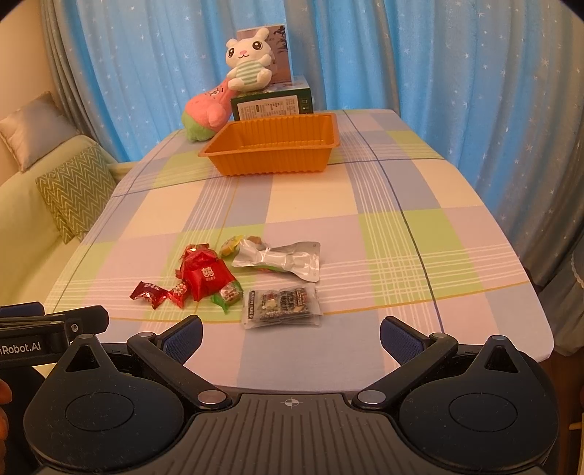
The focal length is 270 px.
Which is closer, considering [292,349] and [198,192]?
[292,349]

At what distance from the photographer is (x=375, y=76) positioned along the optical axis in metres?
0.754

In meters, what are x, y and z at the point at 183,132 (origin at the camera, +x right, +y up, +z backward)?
(-0.376, 0.416, -0.834)

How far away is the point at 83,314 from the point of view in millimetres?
135

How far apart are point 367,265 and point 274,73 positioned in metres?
0.626

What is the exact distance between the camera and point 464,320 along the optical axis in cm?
25.9

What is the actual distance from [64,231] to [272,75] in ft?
3.925

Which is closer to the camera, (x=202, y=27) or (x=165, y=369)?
(x=165, y=369)

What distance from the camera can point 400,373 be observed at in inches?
2.60

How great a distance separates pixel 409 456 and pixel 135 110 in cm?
154.0

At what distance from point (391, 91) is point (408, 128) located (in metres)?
0.203

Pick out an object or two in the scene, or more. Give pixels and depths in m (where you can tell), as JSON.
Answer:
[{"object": "red pouch", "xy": [204, 277], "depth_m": 0.317}, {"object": "dark clear packet", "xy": [281, 306]}, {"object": "silver foil pack", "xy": [281, 259], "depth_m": 0.341}, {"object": "dark red candy", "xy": [147, 293], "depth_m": 0.326}, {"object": "empty orange tray", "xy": [274, 149], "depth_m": 0.456}]

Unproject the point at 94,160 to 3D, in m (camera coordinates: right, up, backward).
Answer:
(-0.997, 0.469, -1.066)

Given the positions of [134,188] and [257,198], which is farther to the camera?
[134,188]

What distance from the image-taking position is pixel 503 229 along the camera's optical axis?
0.980 meters

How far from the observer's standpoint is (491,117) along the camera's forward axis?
70.2 cm

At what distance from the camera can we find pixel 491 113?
0.691 metres

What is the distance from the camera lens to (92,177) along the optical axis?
3.452ft
